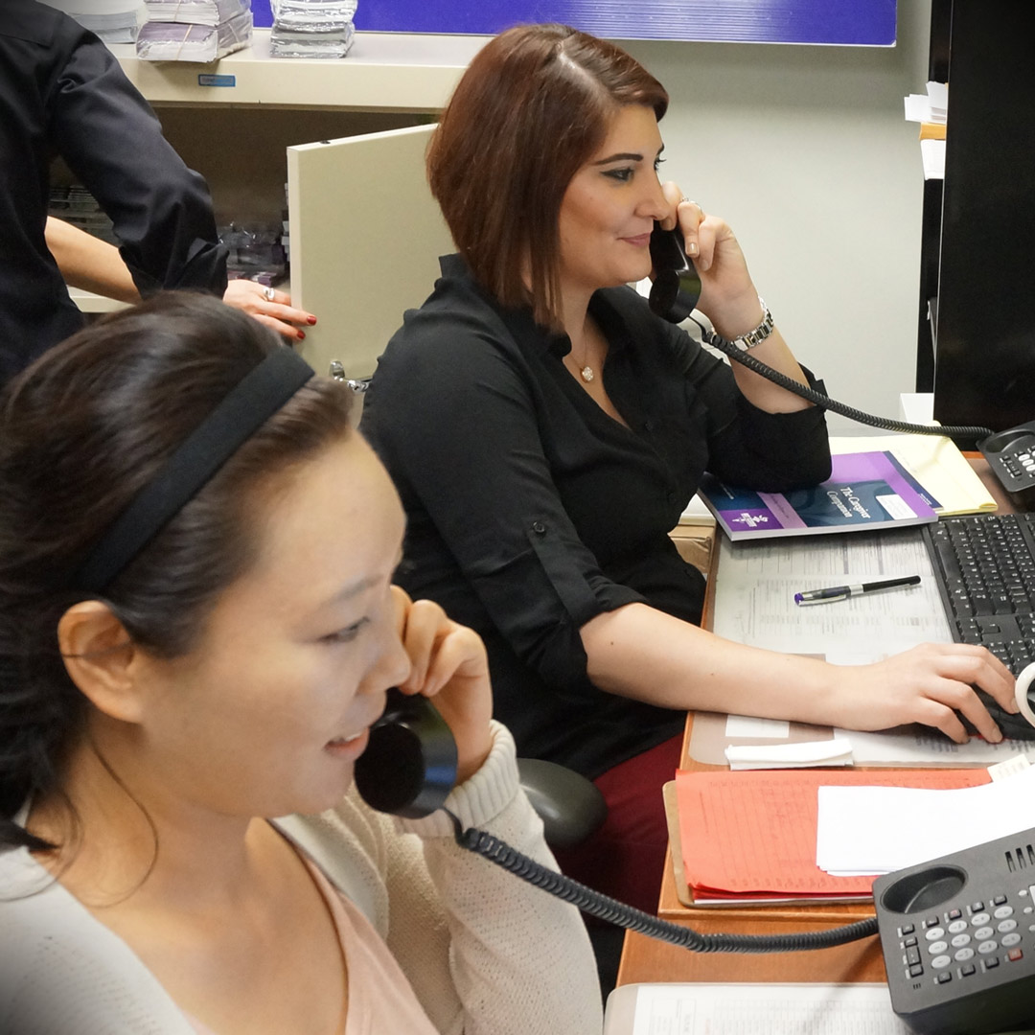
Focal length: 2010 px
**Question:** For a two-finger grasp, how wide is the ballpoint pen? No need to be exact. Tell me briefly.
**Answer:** To fit around the ballpoint pen, the fingers should spread 1 cm.

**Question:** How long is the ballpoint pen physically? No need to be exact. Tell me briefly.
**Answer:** Lengthwise, the ballpoint pen comes in at around 12 cm.

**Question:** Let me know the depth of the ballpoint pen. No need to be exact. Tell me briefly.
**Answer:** The ballpoint pen appears at a camera distance of 197 cm.

